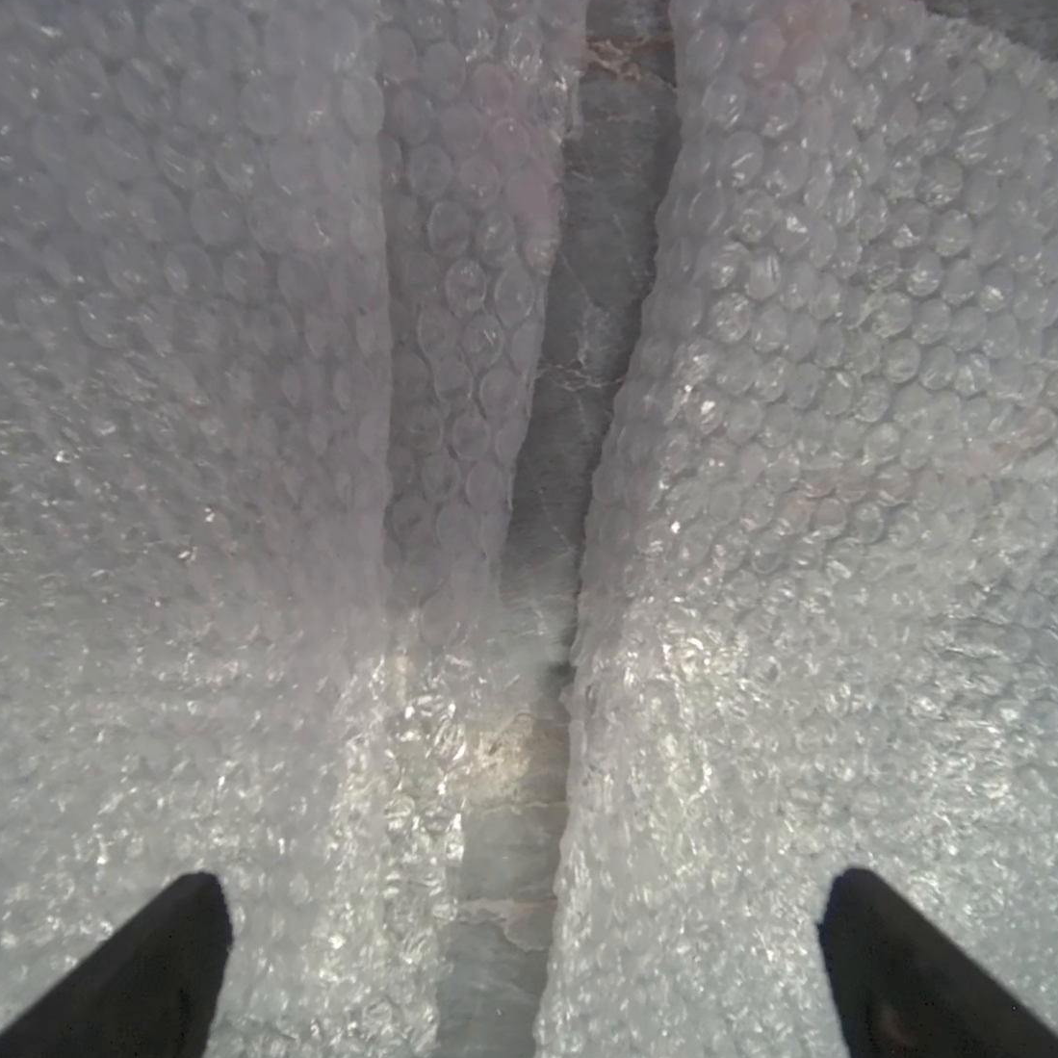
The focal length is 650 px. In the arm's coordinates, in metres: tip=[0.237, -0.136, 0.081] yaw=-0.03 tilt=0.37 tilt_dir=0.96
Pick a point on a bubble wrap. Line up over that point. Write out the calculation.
Bubble wrap: at (1006, 602)
Where the gripper would land: (451, 718)
Error right in the image ≈ 0.153 m
Error up in the image ≈ 0.021 m
Image right, in the arm's axes = (cos(yaw), sin(yaw)) = (cos(-0.03), sin(-0.03)) = (1.000, -0.030)
Image up, in the arm's axes = (-sin(yaw), cos(yaw)) = (0.030, 1.000)
Move = error right * image right + error up * image up = 0.153 * (1.000, -0.030) + 0.021 * (0.030, 1.000) = (0.154, 0.016) m
Goal = tip + move = (0.237, -0.136) + (0.154, 0.016) = (0.391, -0.120) m
Distance to move = sqrt(0.154^2 + 0.016^2) = 0.155 m
Lined up already (within 0.02 m)? 0.155 >= 0.02, so no
